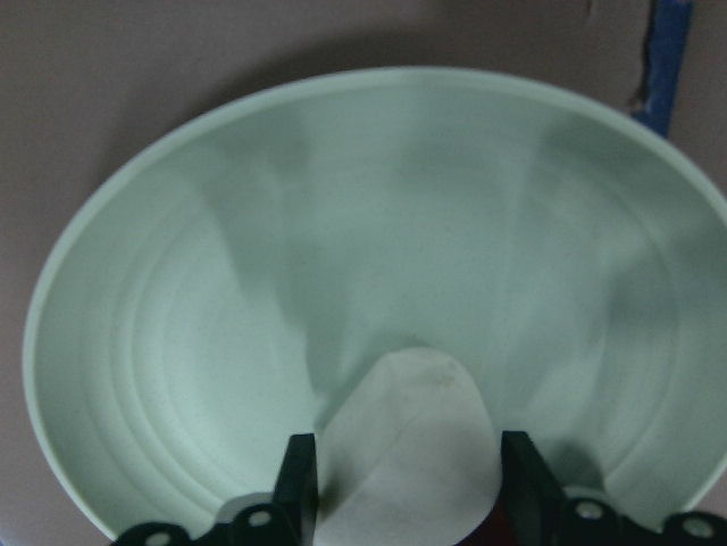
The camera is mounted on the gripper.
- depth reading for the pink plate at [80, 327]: no pink plate visible
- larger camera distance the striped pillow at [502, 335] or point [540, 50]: striped pillow not found
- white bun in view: yes
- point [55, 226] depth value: 5.6 in
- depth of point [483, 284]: 5.9 in
